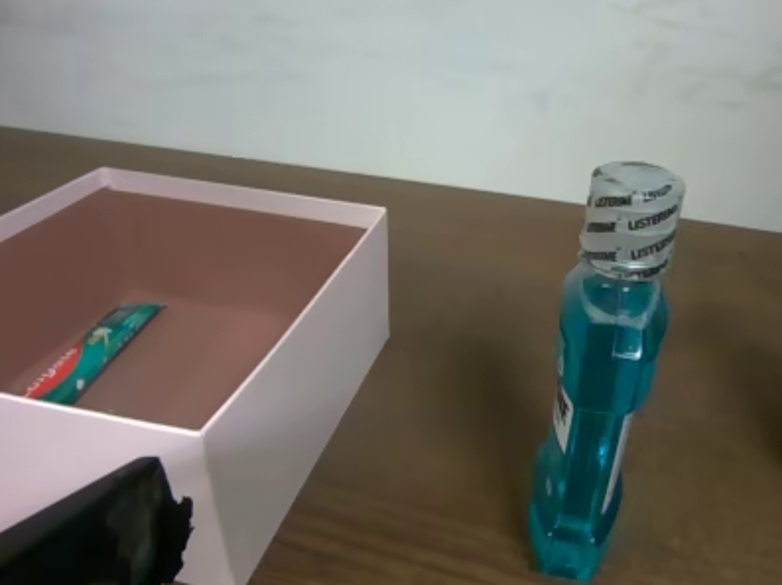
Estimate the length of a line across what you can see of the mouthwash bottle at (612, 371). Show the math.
True size ~ 3.3 cm
Endpoints: (557, 363), (652, 378)
Apparent size = sqrt((652 - 557)**2 + (378 - 363)**2) = 96 px
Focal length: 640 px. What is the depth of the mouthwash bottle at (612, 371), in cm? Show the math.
Depth = focal length * true size / apparent size = 640 * 3.3 / 96 = 22.0 cm
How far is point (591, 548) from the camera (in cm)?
26.3
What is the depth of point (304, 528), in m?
0.290
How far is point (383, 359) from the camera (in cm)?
40.2
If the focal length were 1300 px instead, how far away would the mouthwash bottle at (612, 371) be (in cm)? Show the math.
Depth = focal length * true size / apparent size = 1300 * 3.3 / 96 = 44.7 cm
